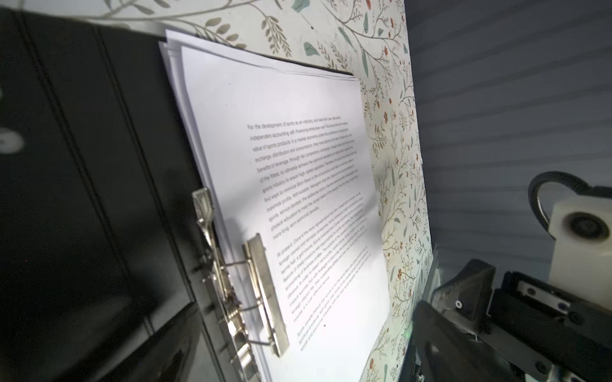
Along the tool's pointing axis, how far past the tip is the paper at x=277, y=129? 0.105 meters
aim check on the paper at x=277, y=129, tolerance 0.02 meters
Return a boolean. false
